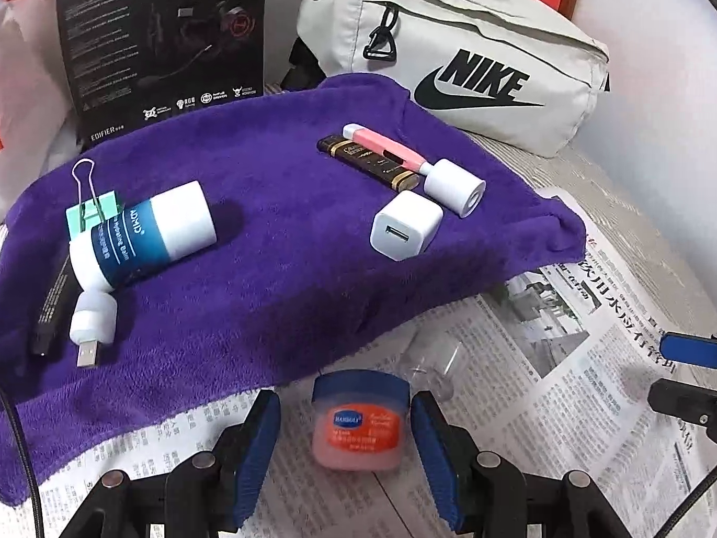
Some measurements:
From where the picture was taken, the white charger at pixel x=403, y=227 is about 15.0 centimeters away.
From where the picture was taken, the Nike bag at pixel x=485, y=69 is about 22.6 centimeters away.
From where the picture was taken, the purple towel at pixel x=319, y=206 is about 18.6 centimeters away.
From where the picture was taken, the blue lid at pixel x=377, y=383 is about 11.1 centimeters away.
